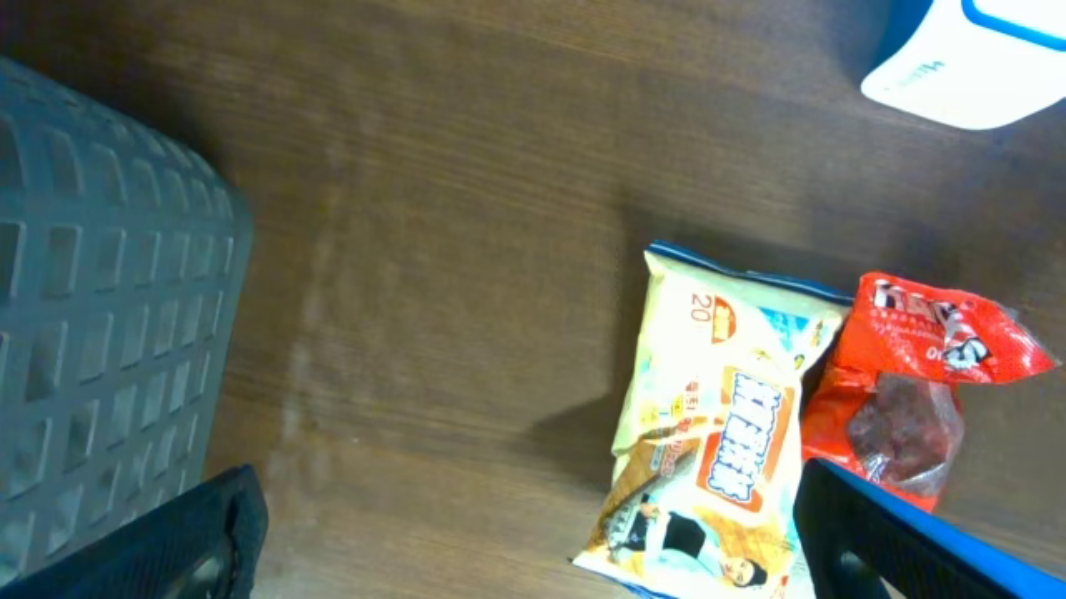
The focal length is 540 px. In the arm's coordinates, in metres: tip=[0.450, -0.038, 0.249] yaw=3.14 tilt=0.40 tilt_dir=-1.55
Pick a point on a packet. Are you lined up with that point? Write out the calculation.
Packet: pixel (693, 538)
Going straight down, the gripper lands at: (537, 329)
Offset right in the image ≈ 0.092 m
Offset up in the image ≈ -0.117 m
Image right, in the arm's axes = (cos(yaw), sin(yaw)) = (cos(3.14), sin(3.14)) = (-1.000, 0.002)
Image up, in the arm's axes = (-sin(yaw), cos(yaw)) = (-0.002, -1.000)
Move = offset right × image right + offset up × image up = 0.092 × (-1.000, 0.002) + (-0.117) × (-0.002, -1.000) = (-0.092, 0.117) m
New position = tip + move = (0.450, -0.038) + (-0.092, 0.117) = (0.358, 0.079) m
Distance to move = √((-0.092)² + 0.117²) = 0.149 m
Lined up (within 0.02 m)? 0.149 ≥ 0.02, so no
